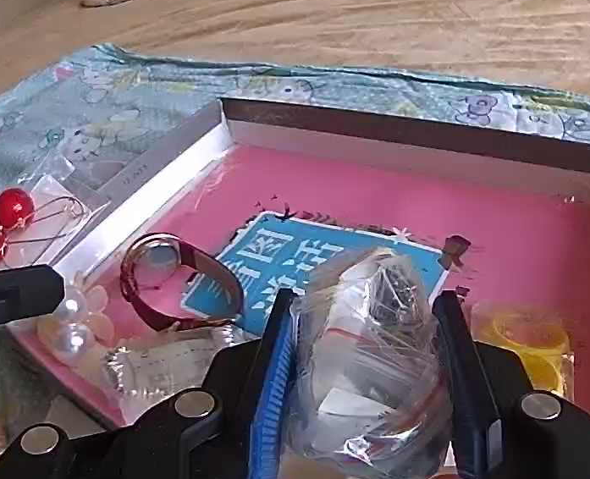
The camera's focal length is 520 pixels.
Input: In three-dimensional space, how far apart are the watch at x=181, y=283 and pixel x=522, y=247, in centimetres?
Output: Just about 18.2 cm.
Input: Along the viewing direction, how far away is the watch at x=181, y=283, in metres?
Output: 0.282 m, roughly.
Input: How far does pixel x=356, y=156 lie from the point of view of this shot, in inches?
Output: Close to 12.9 in.
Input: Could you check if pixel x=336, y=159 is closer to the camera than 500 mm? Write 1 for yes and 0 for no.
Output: 1
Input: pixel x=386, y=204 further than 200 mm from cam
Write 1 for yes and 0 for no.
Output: 1
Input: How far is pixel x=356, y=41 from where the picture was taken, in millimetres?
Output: Somewhere near 504 mm.
